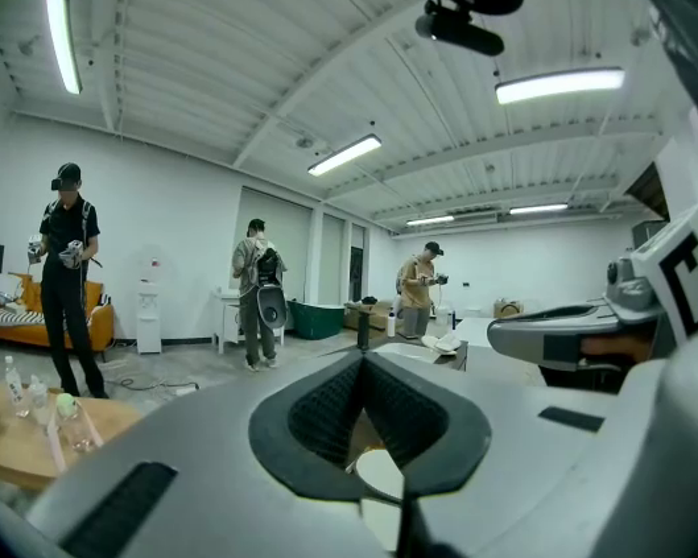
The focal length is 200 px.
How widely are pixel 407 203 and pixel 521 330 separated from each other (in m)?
4.330

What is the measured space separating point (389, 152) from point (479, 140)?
3.892ft

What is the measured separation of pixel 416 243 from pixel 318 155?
11.865ft

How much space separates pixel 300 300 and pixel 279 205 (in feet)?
6.023

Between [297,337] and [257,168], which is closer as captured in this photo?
[257,168]

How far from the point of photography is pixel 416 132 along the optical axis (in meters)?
1.906

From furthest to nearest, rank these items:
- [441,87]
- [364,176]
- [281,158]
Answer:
1. [364,176]
2. [281,158]
3. [441,87]

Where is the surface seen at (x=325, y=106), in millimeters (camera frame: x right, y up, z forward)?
(-265, 1761, 1607)

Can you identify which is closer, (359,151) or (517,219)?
(359,151)

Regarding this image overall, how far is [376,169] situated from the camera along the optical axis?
9.295ft

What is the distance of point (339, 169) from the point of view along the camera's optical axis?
292.9 cm

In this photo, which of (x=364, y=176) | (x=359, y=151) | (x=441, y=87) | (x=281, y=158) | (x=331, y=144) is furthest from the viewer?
(x=364, y=176)

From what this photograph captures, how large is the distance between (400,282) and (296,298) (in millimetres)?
2195

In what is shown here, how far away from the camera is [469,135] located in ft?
5.804

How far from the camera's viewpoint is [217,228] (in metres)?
2.558

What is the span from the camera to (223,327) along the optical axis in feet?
7.710

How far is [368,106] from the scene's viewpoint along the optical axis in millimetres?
1582

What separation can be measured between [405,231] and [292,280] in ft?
10.851

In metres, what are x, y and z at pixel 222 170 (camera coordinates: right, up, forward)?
(-1.955, 1.599, 2.500)

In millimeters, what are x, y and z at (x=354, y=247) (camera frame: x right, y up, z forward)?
(130, 787, 4905)

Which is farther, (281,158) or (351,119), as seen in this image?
(281,158)

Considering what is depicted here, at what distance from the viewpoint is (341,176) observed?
3148 millimetres

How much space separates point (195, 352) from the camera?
6.913 ft
